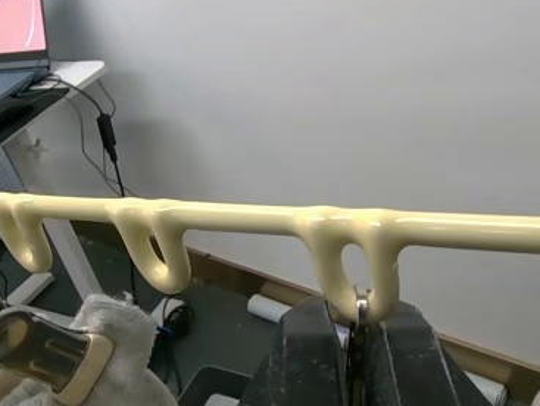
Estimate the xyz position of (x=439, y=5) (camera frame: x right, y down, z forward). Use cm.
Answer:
(22.6, -26.2, 78.0)

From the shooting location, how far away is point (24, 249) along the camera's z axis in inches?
5.00

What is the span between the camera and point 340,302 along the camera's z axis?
0.090 metres

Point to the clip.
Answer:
(30,346)

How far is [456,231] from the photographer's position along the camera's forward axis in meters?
0.078

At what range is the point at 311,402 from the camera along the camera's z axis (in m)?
0.066

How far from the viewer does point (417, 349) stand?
0.246 feet

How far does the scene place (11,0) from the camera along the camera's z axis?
1129 millimetres

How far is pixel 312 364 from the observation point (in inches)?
2.86

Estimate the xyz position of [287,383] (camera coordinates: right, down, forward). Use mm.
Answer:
(2, 22, 70)

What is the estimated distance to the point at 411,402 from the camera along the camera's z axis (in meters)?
0.065
